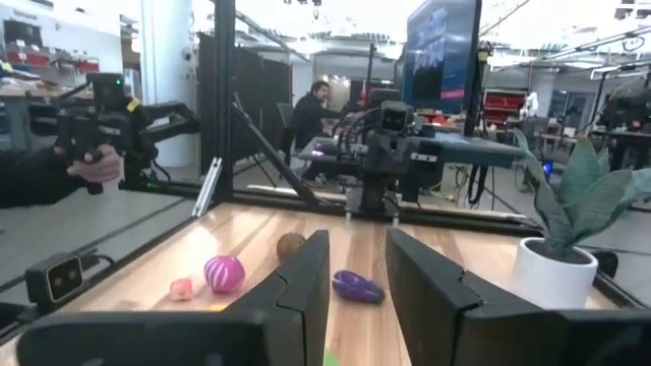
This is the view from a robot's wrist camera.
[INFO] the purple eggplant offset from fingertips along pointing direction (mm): 265
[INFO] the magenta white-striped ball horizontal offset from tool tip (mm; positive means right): -141
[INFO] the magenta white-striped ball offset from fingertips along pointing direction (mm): 257
